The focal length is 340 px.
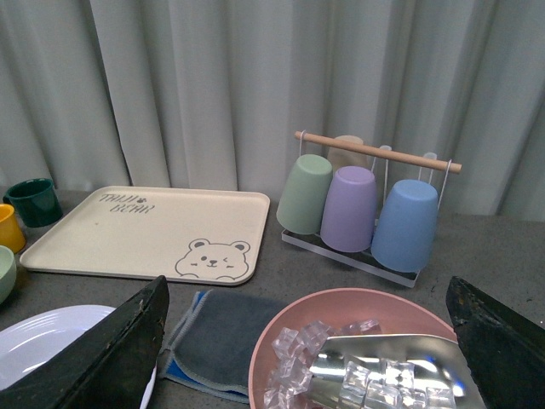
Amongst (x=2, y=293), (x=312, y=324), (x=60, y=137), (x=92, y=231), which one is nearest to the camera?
(x=312, y=324)

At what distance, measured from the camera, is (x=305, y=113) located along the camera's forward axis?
617 mm

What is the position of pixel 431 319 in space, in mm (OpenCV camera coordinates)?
(151, 106, 321)

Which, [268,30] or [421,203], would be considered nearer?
[421,203]

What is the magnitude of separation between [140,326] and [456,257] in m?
0.583

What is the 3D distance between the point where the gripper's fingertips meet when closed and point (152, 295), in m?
0.041

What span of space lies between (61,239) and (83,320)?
24.9 centimetres

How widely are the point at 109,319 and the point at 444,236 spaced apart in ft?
2.083

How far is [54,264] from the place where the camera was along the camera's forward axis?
0.545 meters

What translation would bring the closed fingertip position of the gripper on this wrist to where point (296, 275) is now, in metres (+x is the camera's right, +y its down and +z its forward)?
(0.029, 0.080, 0.421)

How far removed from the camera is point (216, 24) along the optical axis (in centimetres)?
55.0

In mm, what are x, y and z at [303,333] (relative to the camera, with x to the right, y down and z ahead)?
(29, 120, 325)

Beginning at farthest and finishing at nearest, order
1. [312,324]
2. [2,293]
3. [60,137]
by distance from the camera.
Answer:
[60,137] → [2,293] → [312,324]

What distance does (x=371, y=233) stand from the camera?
1.567 feet

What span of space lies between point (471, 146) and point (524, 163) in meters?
0.105

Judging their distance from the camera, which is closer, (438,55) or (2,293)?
(2,293)

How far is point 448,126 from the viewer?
598mm

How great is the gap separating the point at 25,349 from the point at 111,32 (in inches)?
19.00

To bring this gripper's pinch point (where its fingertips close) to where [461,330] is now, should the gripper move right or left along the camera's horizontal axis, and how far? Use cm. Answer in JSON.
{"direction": "right", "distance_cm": 4.4}

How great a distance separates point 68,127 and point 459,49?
28.64 inches

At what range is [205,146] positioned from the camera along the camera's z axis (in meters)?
0.669

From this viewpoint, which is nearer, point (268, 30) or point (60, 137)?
point (268, 30)

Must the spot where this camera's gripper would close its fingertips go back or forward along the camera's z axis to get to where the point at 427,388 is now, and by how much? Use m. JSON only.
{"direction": "forward", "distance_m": 0.174}

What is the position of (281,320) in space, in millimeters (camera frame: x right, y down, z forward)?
(8, 107, 324)

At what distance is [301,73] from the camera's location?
57.6cm

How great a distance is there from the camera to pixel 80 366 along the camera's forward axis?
6.5 centimetres

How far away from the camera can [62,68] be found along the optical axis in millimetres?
608
